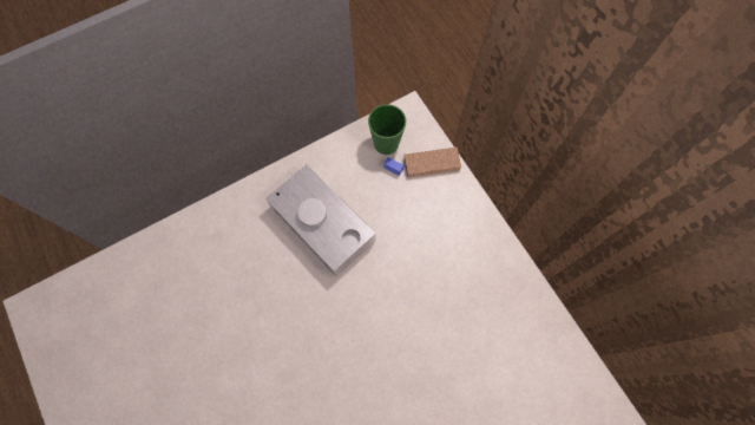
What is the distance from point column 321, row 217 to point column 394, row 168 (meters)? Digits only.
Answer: 0.196
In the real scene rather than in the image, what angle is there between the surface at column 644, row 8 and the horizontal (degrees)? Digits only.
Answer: 90
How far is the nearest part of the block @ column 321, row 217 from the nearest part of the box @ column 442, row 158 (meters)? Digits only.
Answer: 0.145
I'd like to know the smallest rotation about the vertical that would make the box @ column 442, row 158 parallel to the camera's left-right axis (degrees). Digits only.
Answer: 9
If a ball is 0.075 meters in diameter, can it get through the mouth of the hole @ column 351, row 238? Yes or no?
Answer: No
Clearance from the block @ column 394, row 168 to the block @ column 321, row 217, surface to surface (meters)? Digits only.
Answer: 0.123
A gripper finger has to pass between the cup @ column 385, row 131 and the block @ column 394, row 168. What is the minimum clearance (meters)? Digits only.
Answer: 0.013
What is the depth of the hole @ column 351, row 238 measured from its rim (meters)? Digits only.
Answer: 0.017
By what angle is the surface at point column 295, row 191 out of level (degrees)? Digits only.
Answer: 0
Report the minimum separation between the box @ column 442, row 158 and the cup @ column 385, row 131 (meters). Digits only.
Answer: 0.021
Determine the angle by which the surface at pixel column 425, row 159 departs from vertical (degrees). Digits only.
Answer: 90
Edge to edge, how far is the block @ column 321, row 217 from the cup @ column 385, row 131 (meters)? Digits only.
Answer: 0.134
